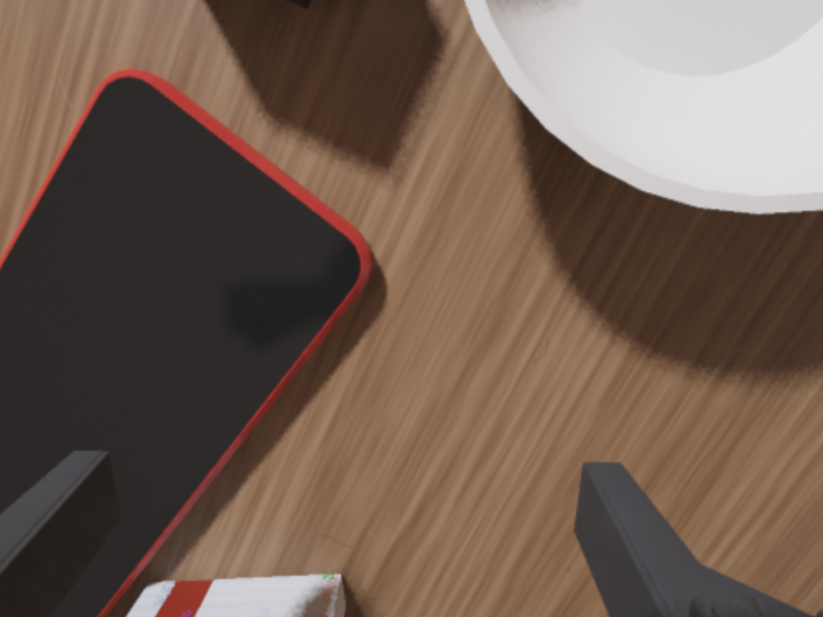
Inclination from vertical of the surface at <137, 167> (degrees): 90
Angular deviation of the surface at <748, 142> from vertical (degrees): 38
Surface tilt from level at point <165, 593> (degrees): 90
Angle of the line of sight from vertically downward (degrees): 14
